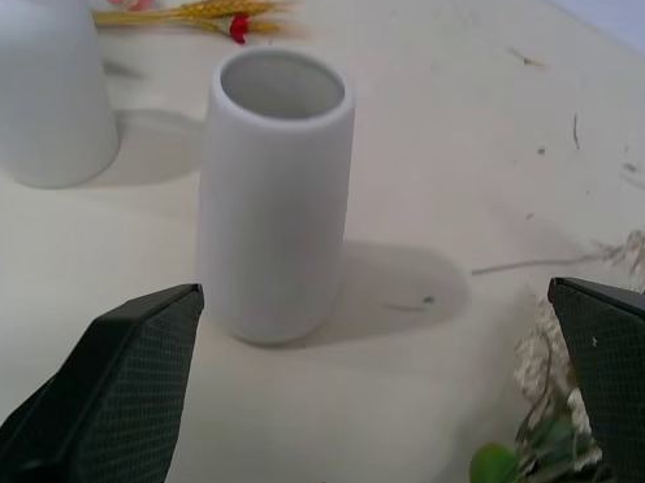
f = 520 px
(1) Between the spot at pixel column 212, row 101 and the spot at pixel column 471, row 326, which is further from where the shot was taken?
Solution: Ranking the spot at pixel column 471, row 326 and the spot at pixel column 212, row 101 by depth, the farther comes out as the spot at pixel column 471, row 326.
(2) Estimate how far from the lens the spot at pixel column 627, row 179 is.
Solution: From the look of it, the spot at pixel column 627, row 179 is 412 millimeters from the camera.
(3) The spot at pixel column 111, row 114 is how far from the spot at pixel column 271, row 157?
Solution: Between the spot at pixel column 271, row 157 and the spot at pixel column 111, row 114, the distance is 187 millimeters.
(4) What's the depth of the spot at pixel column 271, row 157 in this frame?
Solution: From the viewpoint of this photo, the spot at pixel column 271, row 157 is 194 millimeters away.
